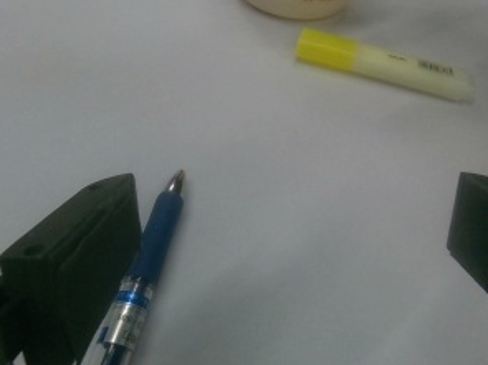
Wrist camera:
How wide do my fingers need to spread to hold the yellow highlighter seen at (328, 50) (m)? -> About 0.020 meters, judging by the image.
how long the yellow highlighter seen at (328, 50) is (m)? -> 0.119 meters, roughly.
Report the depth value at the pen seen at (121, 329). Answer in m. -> Close to 0.115 meters.
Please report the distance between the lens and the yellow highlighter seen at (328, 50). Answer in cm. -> 24.1 centimeters or so.
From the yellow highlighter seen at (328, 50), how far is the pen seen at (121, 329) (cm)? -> About 20.3 centimeters apart.
